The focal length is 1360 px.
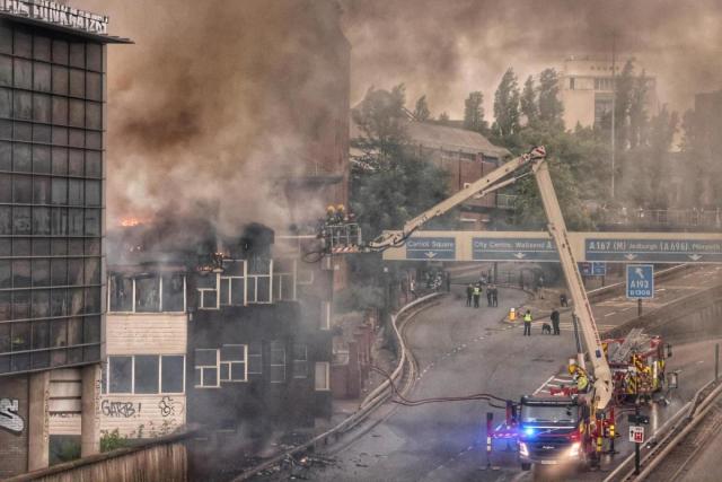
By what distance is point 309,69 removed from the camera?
56562 mm

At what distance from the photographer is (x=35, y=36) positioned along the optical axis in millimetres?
38906

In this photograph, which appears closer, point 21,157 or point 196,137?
point 21,157

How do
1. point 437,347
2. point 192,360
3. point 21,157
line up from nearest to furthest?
1. point 21,157
2. point 192,360
3. point 437,347

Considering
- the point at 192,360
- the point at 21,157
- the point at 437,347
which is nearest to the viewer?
the point at 21,157

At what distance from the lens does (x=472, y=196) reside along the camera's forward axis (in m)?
51.5

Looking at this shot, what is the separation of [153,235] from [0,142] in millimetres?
11156

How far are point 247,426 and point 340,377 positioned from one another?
20.4 ft

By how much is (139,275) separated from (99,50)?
351 inches

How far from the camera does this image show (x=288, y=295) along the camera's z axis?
52.2 m

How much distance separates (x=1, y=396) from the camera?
3941cm

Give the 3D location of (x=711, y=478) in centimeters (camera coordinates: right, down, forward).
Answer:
(1066, 721, 4131)

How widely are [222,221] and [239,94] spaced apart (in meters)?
5.02

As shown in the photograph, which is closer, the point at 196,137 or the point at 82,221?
the point at 82,221

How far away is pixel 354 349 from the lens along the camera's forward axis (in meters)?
54.3

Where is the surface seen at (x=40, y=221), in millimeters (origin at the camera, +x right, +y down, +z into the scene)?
(-9249, -553, 39125)

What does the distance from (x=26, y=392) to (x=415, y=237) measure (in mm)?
37263

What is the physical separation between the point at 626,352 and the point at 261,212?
15.7 meters

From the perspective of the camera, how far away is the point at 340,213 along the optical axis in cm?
5238

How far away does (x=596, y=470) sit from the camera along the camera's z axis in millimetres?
41875

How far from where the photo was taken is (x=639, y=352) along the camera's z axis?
180 feet

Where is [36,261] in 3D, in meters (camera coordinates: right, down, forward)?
(-9.31, 0.58, 38.97)

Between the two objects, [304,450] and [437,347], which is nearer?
[304,450]
